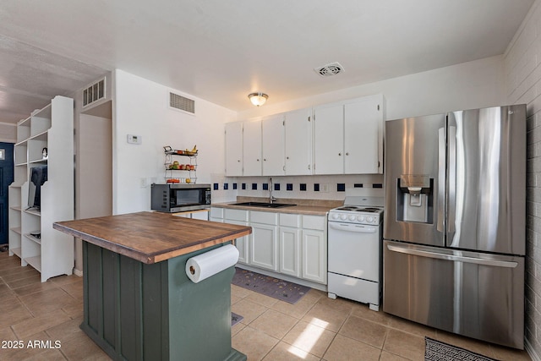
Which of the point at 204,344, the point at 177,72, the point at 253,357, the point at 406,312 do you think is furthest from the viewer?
the point at 177,72

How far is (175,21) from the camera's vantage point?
75.5 inches

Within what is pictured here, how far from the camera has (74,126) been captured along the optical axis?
3338 millimetres

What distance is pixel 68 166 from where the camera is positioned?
10.6 feet

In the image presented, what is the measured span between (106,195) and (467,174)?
4.19m

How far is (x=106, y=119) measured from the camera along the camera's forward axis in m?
3.56

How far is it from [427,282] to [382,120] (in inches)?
65.0

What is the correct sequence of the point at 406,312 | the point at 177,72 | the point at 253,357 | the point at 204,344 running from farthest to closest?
the point at 177,72 > the point at 406,312 > the point at 253,357 > the point at 204,344

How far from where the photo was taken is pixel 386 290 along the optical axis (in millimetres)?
2301

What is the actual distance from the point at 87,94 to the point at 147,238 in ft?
9.13

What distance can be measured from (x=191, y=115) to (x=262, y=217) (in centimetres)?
177

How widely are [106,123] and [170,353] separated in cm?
335

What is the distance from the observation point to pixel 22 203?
3.55 m

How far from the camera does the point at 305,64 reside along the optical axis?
262 cm

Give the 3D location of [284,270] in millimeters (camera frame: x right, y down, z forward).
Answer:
(168, 1076, 3029)

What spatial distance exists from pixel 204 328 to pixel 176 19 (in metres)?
2.14

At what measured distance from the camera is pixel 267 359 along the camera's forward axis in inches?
68.0

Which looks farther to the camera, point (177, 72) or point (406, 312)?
point (177, 72)

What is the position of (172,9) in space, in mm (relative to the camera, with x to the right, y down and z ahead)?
(-691, -1209, 1785)

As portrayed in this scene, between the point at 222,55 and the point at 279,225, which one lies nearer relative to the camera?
the point at 222,55

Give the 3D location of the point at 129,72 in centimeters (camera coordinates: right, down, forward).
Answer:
(-157, -120, 281)

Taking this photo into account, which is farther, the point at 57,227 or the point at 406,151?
the point at 406,151

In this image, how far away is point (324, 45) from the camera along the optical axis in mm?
2260
